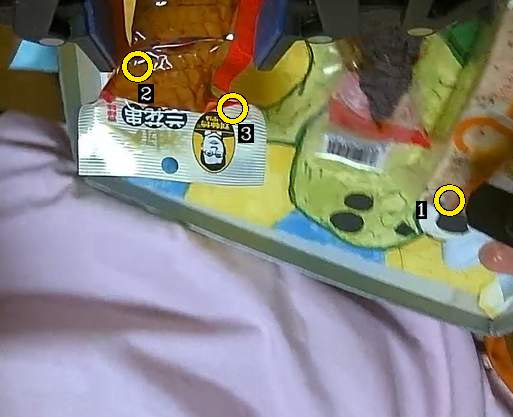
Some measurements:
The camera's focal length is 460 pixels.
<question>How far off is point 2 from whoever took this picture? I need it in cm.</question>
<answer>around 13.9cm</answer>
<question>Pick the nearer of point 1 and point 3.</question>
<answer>point 3</answer>
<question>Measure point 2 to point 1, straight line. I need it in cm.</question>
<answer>around 17.0cm</answer>
